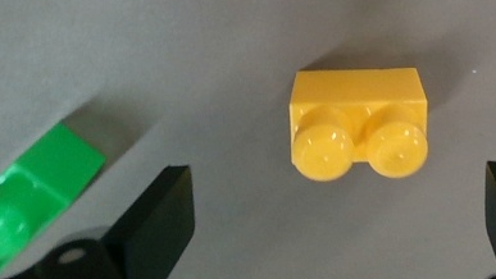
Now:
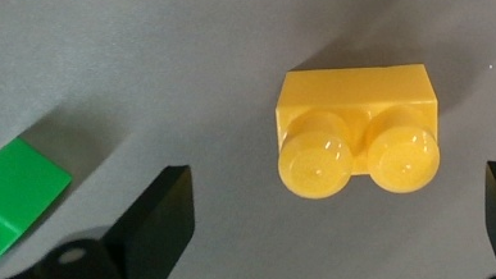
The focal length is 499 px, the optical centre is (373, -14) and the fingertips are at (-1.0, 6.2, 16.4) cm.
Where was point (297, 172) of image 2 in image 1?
[308, 158]
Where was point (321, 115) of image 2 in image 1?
[327, 111]
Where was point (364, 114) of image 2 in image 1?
[364, 110]
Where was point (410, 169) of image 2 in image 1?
[403, 158]
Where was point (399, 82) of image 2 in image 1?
[394, 83]
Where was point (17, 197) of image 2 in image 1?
[63, 173]
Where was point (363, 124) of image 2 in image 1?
[363, 119]
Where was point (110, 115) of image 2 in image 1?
[141, 105]
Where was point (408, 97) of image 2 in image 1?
[401, 97]
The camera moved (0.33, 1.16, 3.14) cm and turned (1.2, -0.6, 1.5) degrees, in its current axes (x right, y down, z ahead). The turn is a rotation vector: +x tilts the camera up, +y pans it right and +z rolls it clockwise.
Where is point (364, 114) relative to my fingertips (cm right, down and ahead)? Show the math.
In image 1: (364, 110)
Lens distortion: small
Corrected for the turn = (364, 110) rotated by (-1.2, 0.6, -1.5) degrees = (373, 121)
Shift in x = 373 - 364 = 9 px, too small to triangulate
Depth by eye: about 19.3 cm
Right of the camera = (x - centre x) * depth / focal length = (364 - 373) * 19.3 / 499 = -0.3 cm
Down from the camera = (y - centre y) * depth / focal length = (114 - (-14)) * 19.3 / 499 = 5.0 cm
From the fingertips = (right, down, depth) - fingertips = (-0.3, 5.0, 19.3) - (-1.0, 6.2, 16.4) = (0.7, -1.2, 2.9) cm
Is that point where the fingertips would close? no
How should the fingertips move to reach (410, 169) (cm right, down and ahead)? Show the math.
In image 1: (403, 158)
Lens distortion: small
Corrected for the turn = (403, 158) rotated by (-1.2, 0.6, -1.5) degrees = (413, 169)
Shift in x = 413 - 410 = 3 px, too small to triangulate
Depth by eye: about 17.7 cm
Right of the camera = (x - centre x) * depth / focal length = (410 - 373) * 17.7 / 499 = 1.3 cm
Down from the camera = (y - centre y) * depth / focal length = (169 - (-14)) * 17.7 / 499 = 6.5 cm
From the fingertips = (right, down, depth) - fingertips = (1.3, 6.5, 17.7) - (-1.0, 6.2, 16.4) = (2.3, 0.3, 1.3) cm
Is that point where the fingertips would close? maybe
